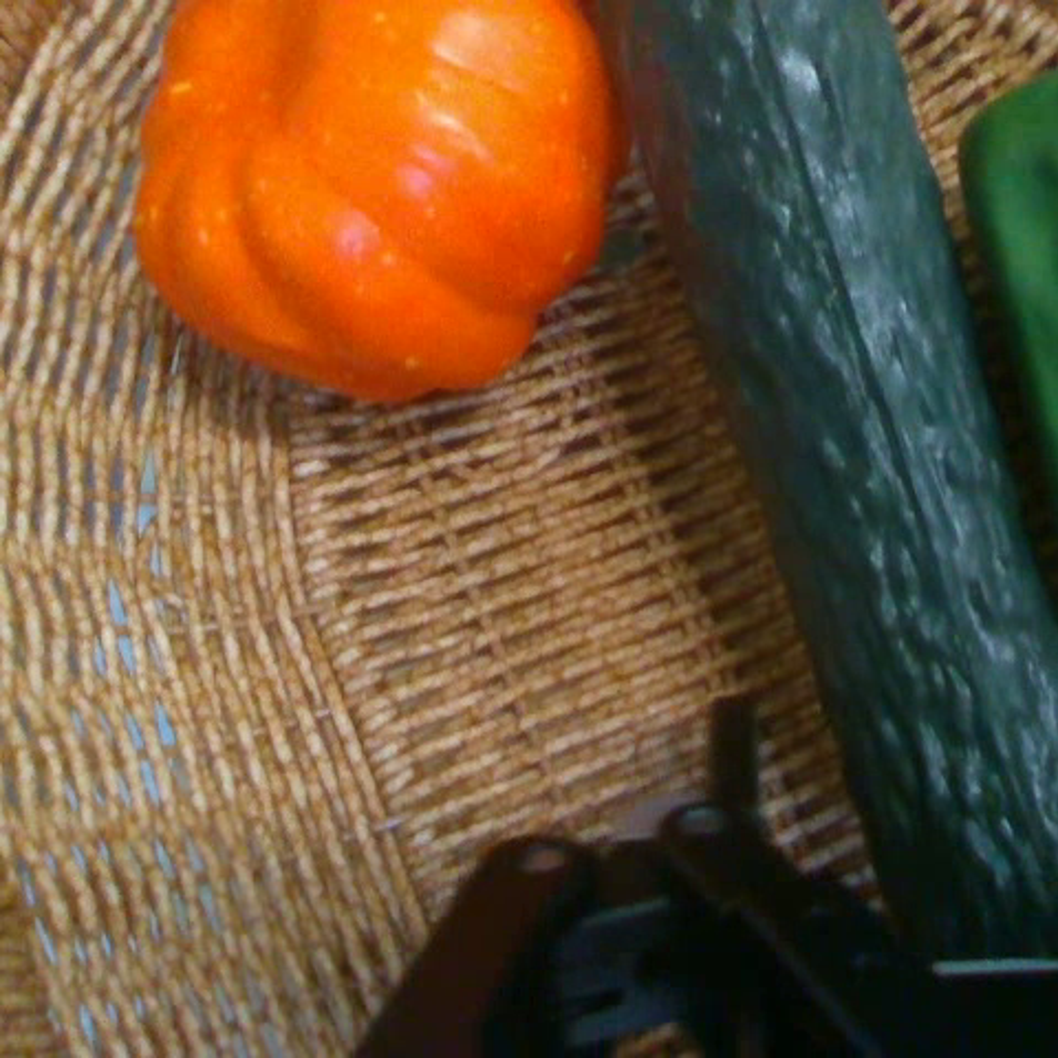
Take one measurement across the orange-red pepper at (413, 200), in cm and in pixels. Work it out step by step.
Physical size: about 7.0 cm
Edges: (137, 200), (605, 200)
Size in the image = 605 - 137 = 468 px
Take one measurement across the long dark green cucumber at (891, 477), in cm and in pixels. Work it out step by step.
Physical size: about 3.2 cm
Edges: (770, 516), (999, 444)
Size in the image = sqrt((999 - 770)^2 + (516 - 444)^2) = 240 px
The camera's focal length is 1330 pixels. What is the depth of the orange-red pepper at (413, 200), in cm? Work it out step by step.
Depth = focal length * physical size / size in the image = 1330 * 7.0 / 468 = 19.9 cm
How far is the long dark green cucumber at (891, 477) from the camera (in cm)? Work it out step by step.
Depth = focal length * physical size / size in the image = 1330 * 3.2 / 240 = 17.7 cm
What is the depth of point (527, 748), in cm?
22.2
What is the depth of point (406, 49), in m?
0.184
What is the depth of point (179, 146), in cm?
20.0
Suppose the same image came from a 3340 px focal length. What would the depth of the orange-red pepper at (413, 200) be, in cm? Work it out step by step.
Depth = focal length * physical size / size in the image = 3340 * 7.0 / 468 = 50.0 cm
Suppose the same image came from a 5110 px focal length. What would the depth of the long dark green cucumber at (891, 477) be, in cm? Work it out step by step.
Depth = focal length * physical size / size in the image = 5110 * 3.2 / 240 = 68.1 cm
